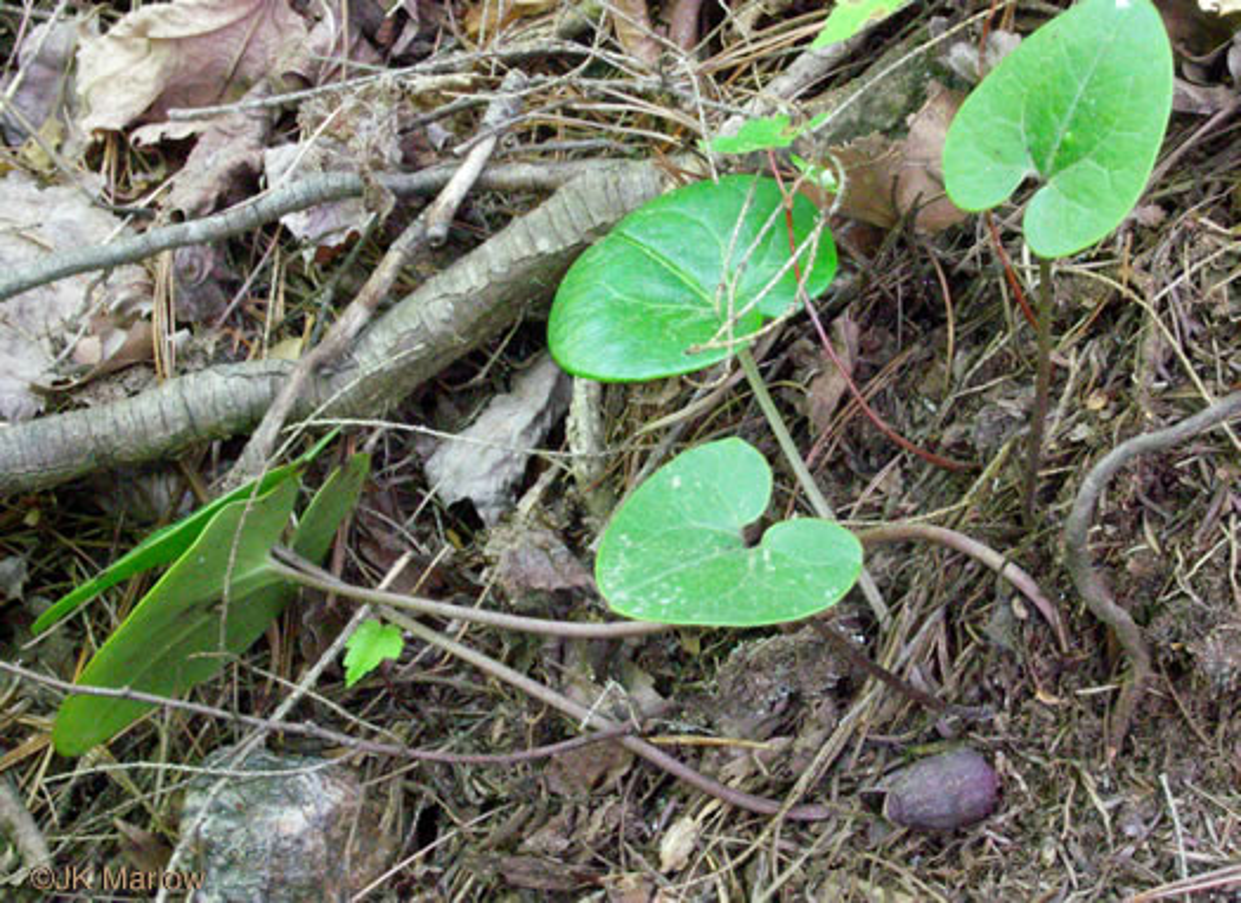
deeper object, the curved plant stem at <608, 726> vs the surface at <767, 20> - The surface at <767, 20>.
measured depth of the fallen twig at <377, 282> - 36 centimeters.
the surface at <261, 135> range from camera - 40 centimeters.
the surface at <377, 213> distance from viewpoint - 37 centimeters.
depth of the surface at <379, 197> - 37 centimeters.
